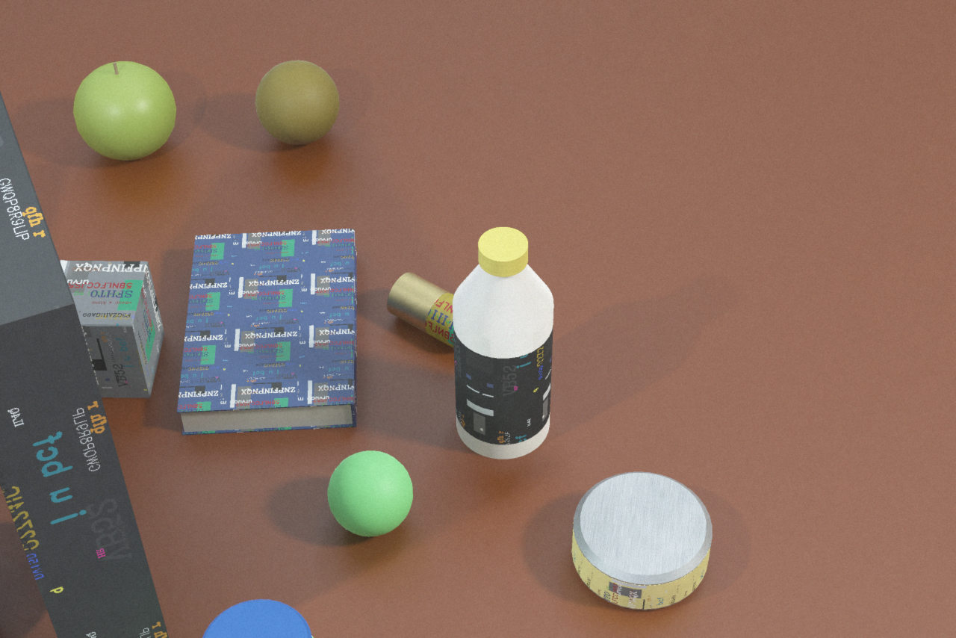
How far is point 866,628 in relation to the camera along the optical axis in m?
0.941

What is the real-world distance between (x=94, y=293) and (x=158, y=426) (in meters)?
0.099

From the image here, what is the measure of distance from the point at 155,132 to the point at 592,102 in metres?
0.356

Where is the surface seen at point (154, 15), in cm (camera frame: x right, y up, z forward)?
(-28.7, 26.9, 138.5)

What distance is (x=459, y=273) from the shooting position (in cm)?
115.6

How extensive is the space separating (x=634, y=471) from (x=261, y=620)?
0.300m

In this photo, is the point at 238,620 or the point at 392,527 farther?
the point at 392,527

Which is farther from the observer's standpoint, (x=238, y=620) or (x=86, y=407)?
(x=238, y=620)

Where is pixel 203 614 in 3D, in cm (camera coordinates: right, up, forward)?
(-16.8, -18.0, 95.3)

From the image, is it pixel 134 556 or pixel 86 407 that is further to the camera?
pixel 134 556

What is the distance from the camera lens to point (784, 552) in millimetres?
980

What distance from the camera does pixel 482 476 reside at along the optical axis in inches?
40.34

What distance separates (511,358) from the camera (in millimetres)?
964

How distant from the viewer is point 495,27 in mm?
1368

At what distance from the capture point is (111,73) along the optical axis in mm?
1208

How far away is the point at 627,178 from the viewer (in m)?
1.228

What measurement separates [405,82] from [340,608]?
52.1 cm
